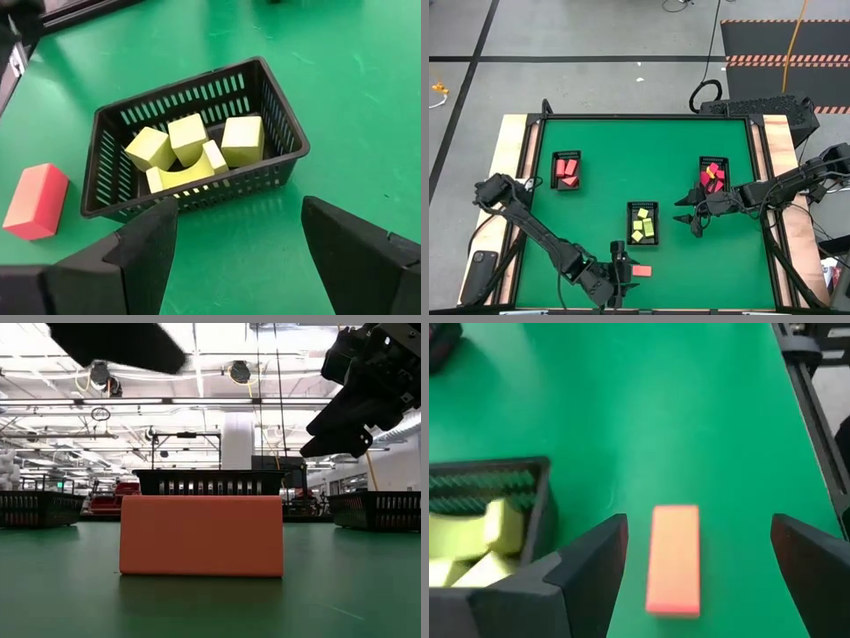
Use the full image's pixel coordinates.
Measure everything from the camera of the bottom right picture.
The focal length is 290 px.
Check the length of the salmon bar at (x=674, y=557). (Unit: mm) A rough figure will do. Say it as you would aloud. Sixty-five millimetres
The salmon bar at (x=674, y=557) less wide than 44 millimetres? Yes
